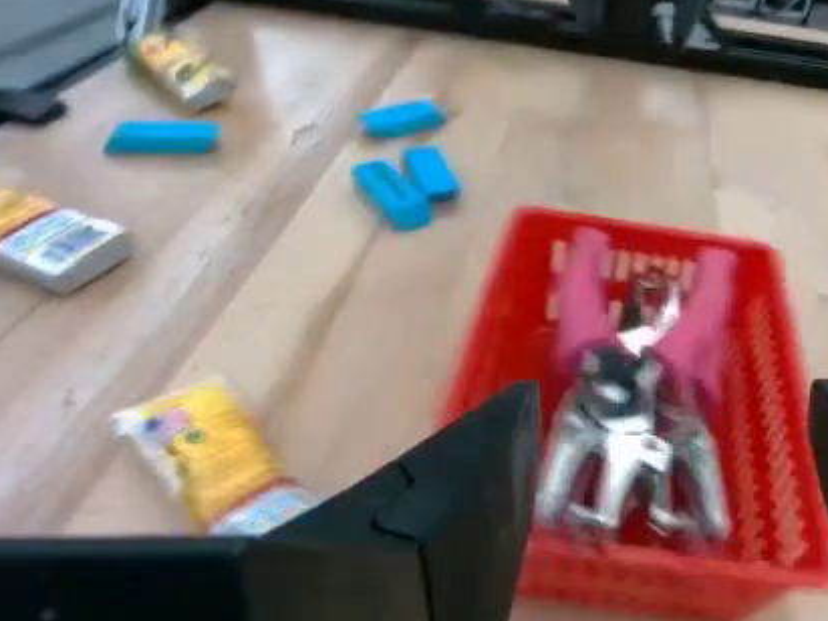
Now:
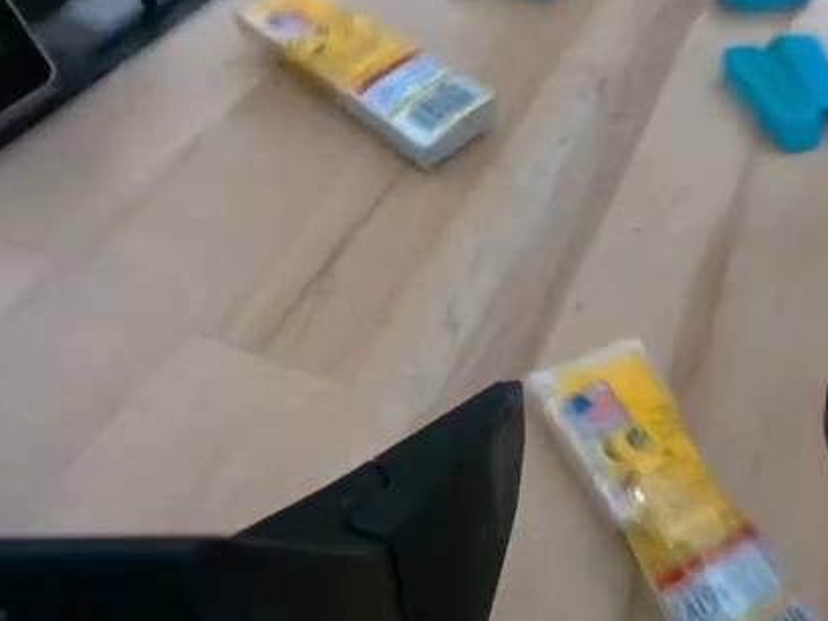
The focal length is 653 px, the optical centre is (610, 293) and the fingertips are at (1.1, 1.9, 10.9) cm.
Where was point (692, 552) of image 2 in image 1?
[226, 502]
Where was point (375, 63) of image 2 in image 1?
[10, 221]
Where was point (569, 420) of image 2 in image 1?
[141, 436]
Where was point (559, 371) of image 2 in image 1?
[141, 407]
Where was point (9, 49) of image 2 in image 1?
out of view
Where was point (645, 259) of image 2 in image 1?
[261, 324]
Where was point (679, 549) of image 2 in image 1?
[215, 502]
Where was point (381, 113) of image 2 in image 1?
[16, 257]
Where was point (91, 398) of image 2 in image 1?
out of view
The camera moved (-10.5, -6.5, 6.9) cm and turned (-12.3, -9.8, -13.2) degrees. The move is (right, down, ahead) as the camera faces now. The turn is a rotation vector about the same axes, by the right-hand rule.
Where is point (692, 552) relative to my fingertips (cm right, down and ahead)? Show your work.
In image 1: (226, 502)
Lens distortion: small
Corrected for the turn = (226, 502) rotated by (12.3, 9.8, 13.2) degrees = (354, 276)
Shift in x = 354 - 692 = -338 px
Pixels from centre = 354 - 610 = -256 px
Depth = (focal length × move right - pixels from centre × move ahead) / shift = (653 × (-10.5) - (-256) × 6.9) / (-338) = (-6856.5 - (-1766.4)) / (-338) = -5090.1 / (-338) = 15.1 cm
Right of the camera = (x - centre x) × depth / focal length = (692 - 610) × 15.1 / 653 = 1.9 cm
Down from the camera = (y - centre y) × depth / focal length = (552 - 293) × 15.1 / 653 = 6.0 cm
Offset = (right, down, depth) - fingertips = (1.9, 6.0, 15.1) - (1.1, 1.9, 10.9) = (0.8, 4.1, 4.2) cm
Between the fingers? no
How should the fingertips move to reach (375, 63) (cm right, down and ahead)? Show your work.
In image 1: (10, 221)
Lens distortion: small
Corrected for the turn = (10, 221) rotated by (12.3, 9.8, 13.2) degrees = (203, -24)
Shift in x = 203 - 375 = -172 px
Pixels from centre = 203 - 610 = -407 px
Depth = (focal length × move right - pixels from centre × move ahead) / shift = (653 × (-10.5) - (-407) × 6.9) / (-172) = (-6856.5 - (-2808.3)) / (-172) = -4048.2 / (-172) = 23.5 cm
Right of the camera = (x - centre x) × depth / focal length = (375 - 610) × 23.5 / 653 = -8.5 cm
Down from the camera = (y - centre y) × depth / focal length = (63 - 293) × 23.5 / 653 = -8.3 cm
Offset = (right, down, depth) - fingertips = (-8.5, -8.3, 23.5) - (1.1, 1.9, 10.9) = (-9.6, -10.2, 12.6) cm
Between the fingers? no
